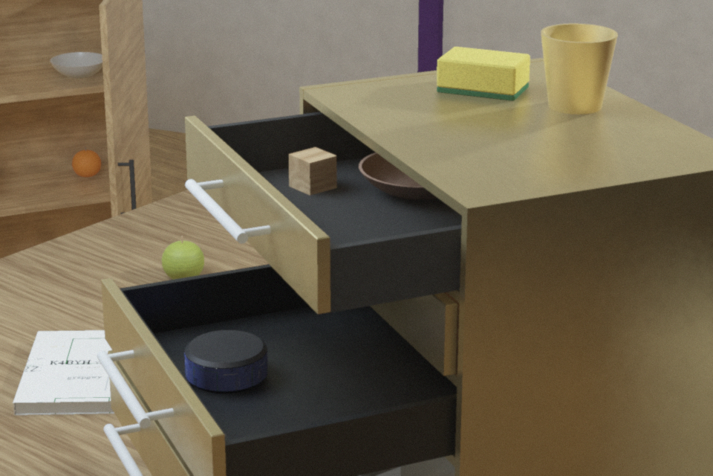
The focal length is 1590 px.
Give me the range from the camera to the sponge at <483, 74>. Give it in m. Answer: 1.7 metres
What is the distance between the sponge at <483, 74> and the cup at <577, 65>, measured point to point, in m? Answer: 0.1 metres
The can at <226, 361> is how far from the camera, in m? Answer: 1.6 metres
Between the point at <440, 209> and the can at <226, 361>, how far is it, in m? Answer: 0.3 metres
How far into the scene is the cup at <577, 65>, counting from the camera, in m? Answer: 1.6 metres
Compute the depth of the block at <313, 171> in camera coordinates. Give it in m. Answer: 1.7 metres
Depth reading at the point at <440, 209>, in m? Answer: 1.6 metres
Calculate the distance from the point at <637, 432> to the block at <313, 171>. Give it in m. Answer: 0.4 metres
